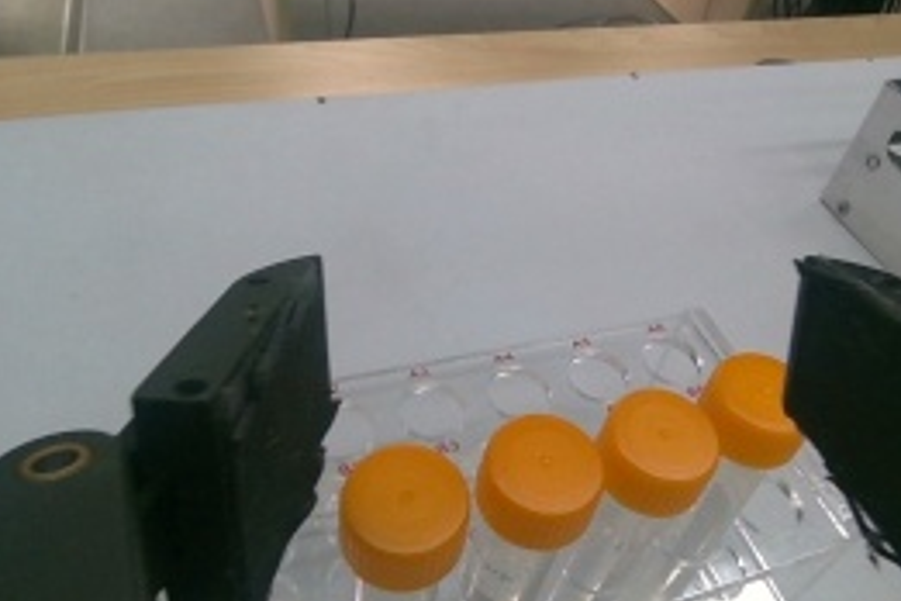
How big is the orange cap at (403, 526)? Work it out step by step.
Real size ≈ 2.2 cm
Opposite edges: (403, 443), (403, 588)
Size in the image = 588 − 443 = 145 px
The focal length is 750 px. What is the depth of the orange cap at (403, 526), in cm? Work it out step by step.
Distance = focal length × real size / size in the image = 750 × 2.2 / 145 = 11.4 cm
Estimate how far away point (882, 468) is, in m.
0.09
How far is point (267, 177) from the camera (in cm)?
35.8
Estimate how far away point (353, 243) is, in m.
0.33
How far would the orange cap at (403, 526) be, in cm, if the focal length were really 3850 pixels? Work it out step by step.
Distance = focal length × real size / size in the image = 3850 × 2.2 / 145 = 58.4 cm
